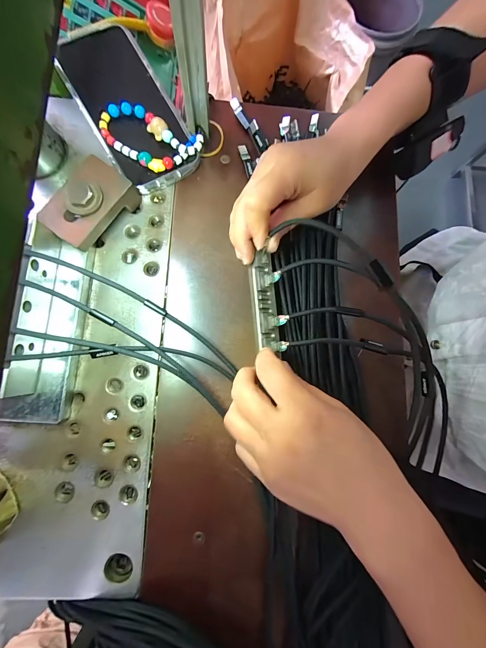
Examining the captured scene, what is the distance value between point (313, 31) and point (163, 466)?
2.990 ft

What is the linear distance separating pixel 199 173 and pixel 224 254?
0.285 ft

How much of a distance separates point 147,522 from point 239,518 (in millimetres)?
76

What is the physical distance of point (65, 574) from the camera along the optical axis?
21.2 cm

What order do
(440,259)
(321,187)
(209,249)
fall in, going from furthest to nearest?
(440,259) > (209,249) > (321,187)

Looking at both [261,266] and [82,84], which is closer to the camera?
[261,266]

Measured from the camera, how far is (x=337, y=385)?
245mm

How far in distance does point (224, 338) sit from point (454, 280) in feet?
0.716

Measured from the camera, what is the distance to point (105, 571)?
21.7 centimetres

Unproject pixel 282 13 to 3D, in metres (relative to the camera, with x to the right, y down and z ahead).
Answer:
(0.087, -0.694, 0.602)

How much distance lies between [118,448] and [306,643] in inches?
7.83

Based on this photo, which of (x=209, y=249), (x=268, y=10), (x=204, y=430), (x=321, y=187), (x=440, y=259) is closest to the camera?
(x=321, y=187)

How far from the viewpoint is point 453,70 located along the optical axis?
0.687ft

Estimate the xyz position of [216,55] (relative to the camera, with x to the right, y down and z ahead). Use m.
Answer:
(-0.056, -0.559, 0.559)

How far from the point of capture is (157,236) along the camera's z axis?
25.9 centimetres

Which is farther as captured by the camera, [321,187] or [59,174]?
[59,174]

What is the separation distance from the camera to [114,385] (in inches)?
9.30

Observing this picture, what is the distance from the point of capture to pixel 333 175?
0.664ft

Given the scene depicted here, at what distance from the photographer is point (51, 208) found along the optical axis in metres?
0.225

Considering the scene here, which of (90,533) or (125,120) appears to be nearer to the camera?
(90,533)

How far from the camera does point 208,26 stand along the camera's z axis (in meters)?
1.224

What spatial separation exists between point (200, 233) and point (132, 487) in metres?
0.233

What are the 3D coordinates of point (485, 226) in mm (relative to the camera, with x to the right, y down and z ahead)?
(1350, -546, 1500)
